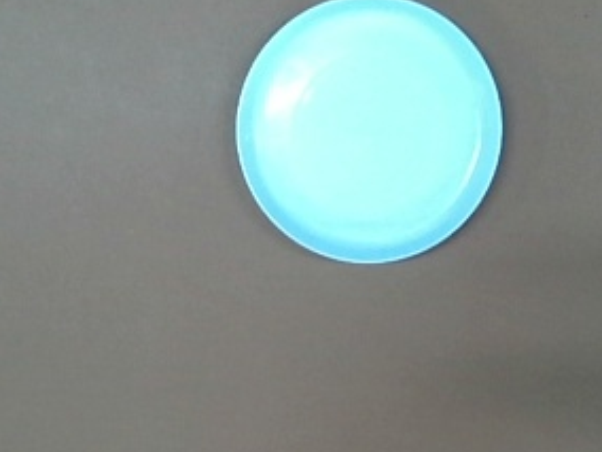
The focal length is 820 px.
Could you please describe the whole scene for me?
A round, light blue plate with a glossy finish lies on a plain grey-brown surface. It sits towards the top of the view, and its top edge is slightly cut off. The rest of the surface is empty.
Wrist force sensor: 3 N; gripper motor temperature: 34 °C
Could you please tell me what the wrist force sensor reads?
The wrist force sensor reads 3 N.
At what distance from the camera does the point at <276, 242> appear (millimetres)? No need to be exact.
610 millimetres
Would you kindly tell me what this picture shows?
The picture shows a shiny light blue plate resting on a plain grey-brown surface.
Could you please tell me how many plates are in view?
There is one plate in view.
